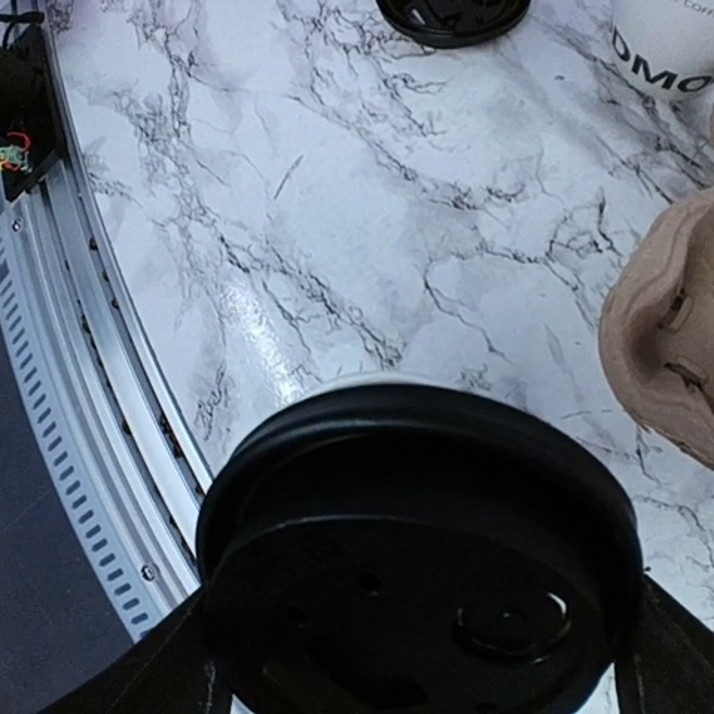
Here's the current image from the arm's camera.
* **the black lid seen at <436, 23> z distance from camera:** 9.9 inches
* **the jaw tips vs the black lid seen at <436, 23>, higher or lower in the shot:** Lower
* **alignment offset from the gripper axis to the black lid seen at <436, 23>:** Right: 0.4 inches and up: 5.8 inches
